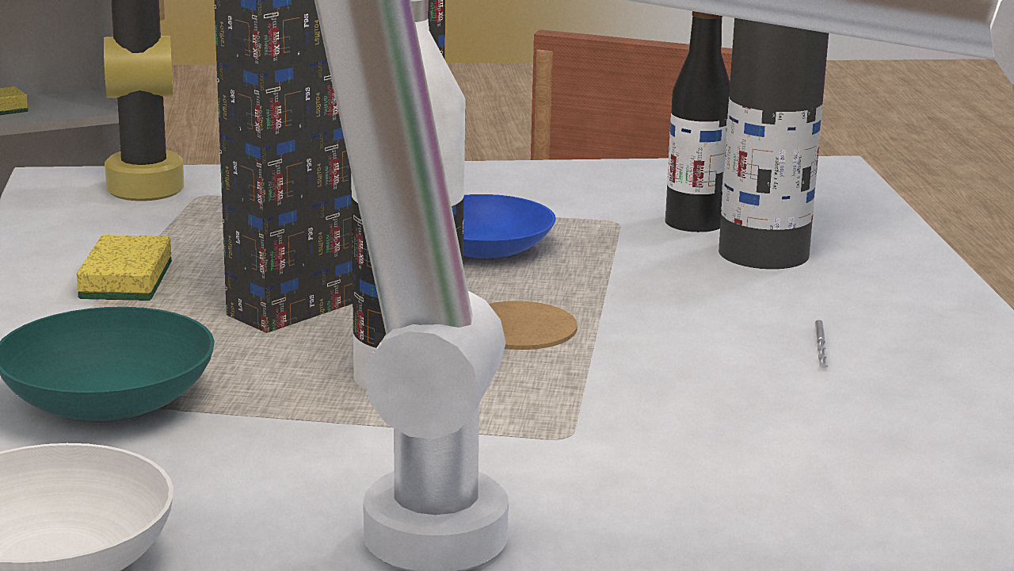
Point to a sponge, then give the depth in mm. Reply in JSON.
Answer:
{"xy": [124, 267], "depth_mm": 1598}

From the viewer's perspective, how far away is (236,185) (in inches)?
59.34

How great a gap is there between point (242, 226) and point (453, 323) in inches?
17.30

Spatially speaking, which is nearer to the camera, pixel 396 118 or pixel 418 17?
pixel 396 118

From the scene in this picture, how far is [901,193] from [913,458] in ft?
12.192

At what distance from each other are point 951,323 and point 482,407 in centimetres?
45.7

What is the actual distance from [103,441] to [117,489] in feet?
0.416

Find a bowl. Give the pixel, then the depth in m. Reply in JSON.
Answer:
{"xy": [104, 361], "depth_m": 1.446}

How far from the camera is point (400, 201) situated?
109.4cm

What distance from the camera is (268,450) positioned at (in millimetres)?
1325

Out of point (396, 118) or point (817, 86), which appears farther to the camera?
point (817, 86)

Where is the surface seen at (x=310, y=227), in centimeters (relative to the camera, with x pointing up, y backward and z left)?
(5.0, -153.5, 16.8)

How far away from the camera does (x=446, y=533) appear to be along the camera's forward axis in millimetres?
1151

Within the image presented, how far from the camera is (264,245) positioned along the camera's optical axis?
1502mm

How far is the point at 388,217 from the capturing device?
1.099m

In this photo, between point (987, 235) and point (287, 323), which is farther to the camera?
point (987, 235)

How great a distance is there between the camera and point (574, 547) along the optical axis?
120.1 centimetres

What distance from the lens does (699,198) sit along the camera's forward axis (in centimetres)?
178.5

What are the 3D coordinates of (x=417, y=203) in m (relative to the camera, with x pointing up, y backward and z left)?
(0.050, -1.096, 0.055)
